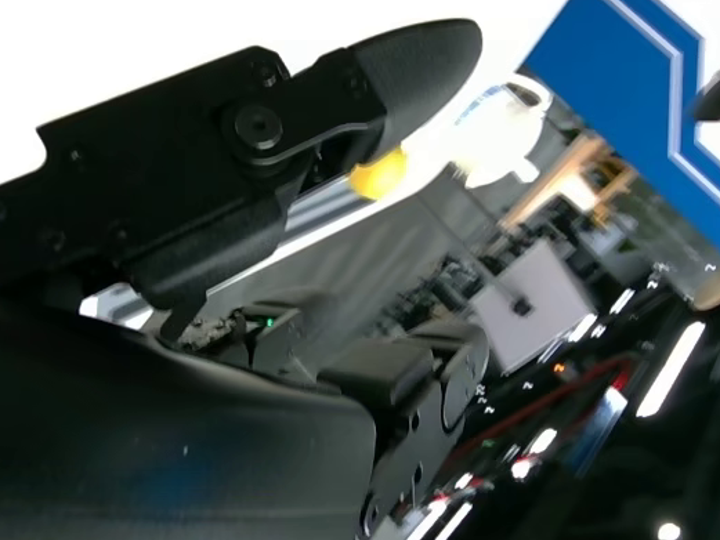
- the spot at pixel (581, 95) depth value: 118.8 cm.
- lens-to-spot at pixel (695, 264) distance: 147.4 cm.
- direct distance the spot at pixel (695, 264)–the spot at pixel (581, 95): 64.4 cm.
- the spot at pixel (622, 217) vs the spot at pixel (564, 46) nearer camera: The spot at pixel (564, 46).
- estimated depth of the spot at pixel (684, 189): 110.9 cm.
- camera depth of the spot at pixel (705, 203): 109.1 cm.
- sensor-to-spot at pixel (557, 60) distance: 119.5 cm.
